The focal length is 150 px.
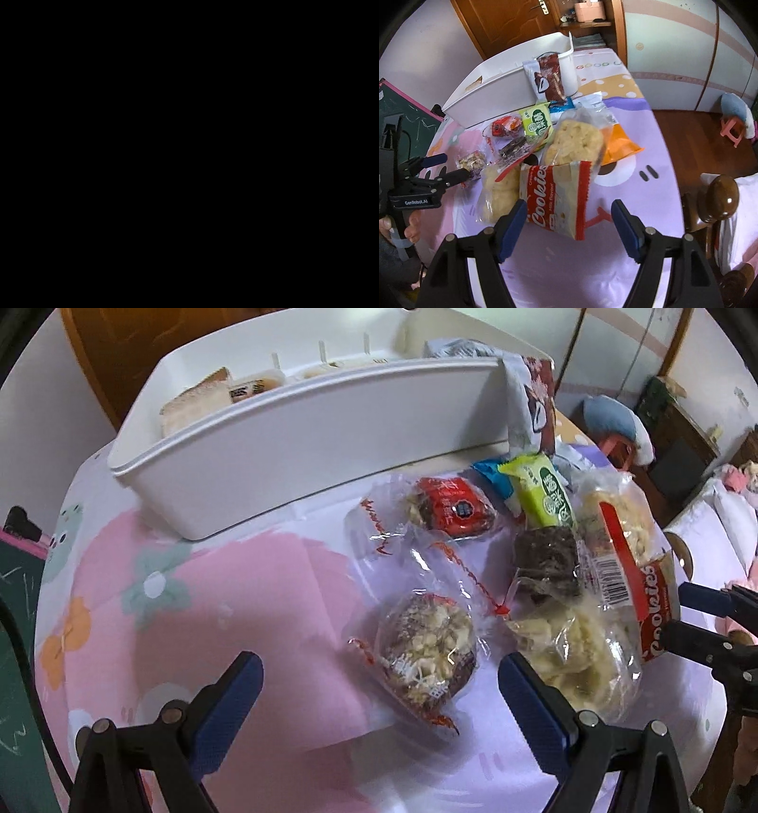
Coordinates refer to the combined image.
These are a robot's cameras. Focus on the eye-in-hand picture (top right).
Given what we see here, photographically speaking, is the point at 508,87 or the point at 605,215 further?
the point at 508,87

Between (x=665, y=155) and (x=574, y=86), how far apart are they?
181 mm

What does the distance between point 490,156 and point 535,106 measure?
0.371 ft

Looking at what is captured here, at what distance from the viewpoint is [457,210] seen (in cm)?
18.4

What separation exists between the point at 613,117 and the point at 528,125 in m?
0.114

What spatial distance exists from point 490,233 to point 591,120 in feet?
0.526

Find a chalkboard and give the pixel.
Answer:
[405,120]

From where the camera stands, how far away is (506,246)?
0.220ft

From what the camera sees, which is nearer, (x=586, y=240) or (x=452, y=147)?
(x=586, y=240)

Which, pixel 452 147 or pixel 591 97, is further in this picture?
pixel 452 147

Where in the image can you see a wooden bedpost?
[722,196]

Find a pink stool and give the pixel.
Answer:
(732, 128)

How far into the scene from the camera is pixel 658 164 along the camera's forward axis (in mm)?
151

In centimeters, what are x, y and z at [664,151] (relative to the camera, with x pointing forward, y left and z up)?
(15.6, -12.2, 1.5)

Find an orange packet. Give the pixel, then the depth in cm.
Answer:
(618, 145), 15.6 cm

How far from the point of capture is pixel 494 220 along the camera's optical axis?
0.447ft

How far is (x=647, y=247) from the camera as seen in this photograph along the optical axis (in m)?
0.061

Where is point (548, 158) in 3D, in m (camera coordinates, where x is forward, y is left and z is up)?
(0.149, 0.022, 0.005)

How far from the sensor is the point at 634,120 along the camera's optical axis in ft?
0.616

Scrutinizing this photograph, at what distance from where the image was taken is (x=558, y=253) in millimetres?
132

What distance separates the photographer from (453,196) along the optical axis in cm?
19.9
